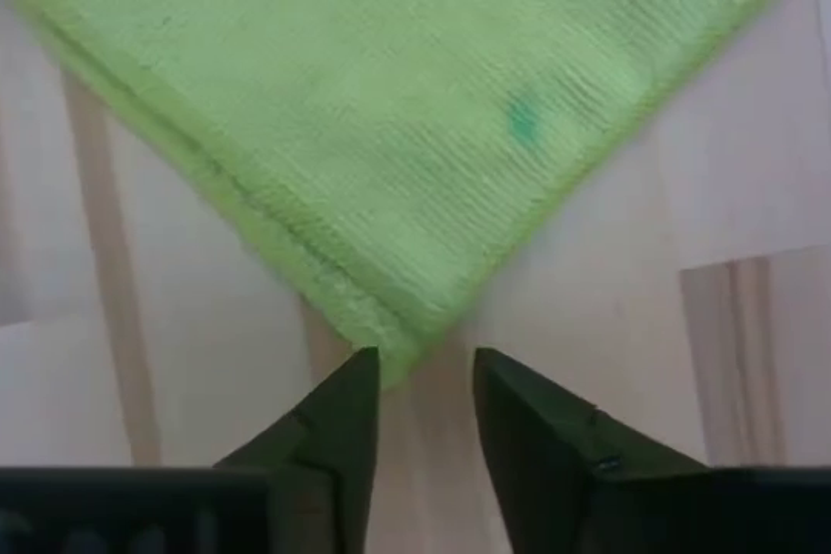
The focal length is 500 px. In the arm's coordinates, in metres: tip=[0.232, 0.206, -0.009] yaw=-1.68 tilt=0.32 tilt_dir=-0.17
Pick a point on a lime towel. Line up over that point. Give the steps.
Lime towel: pixel (385, 128)
Spot straight below the gripper: (424, 360)
Offset right in the picture: about -0.009 m
Offset up in the picture: about 0.052 m
Picture right, in the arm's axes = (cos(yaw), sin(yaw)) = (cos(-1.68), sin(-1.68)) = (-0.109, -0.994)
Picture up, in the arm's axes = (-sin(yaw), cos(yaw)) = (0.994, -0.109)
Move = offset right * picture right + offset up * picture up = -0.009 * (-0.109, -0.994) + 0.052 * (0.994, -0.109) = (0.053, 0.003) m
Target = tip + move = (0.232, 0.206) + (0.053, 0.003) = (0.285, 0.209) m
Distance to move = sqrt(0.053^2 + 0.003^2) = 0.053 m
Lined up before moving (within 0.02 m)? 0.053 >= 0.02, so no
